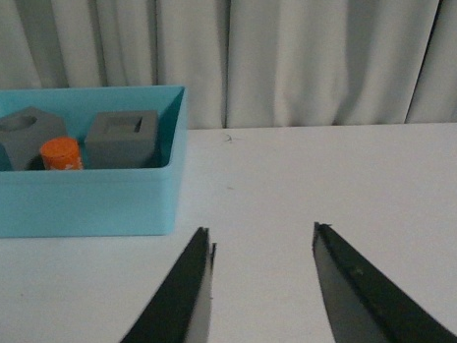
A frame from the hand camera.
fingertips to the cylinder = 0.430 m
